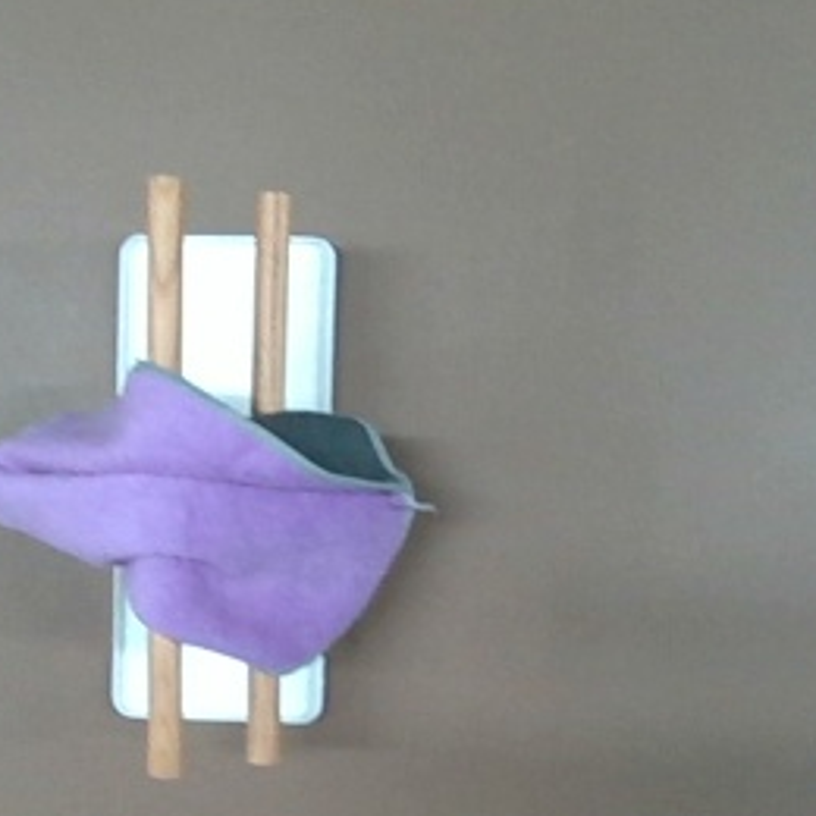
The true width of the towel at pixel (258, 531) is nine centimetres.
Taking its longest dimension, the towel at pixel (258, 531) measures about seventeen centimetres.
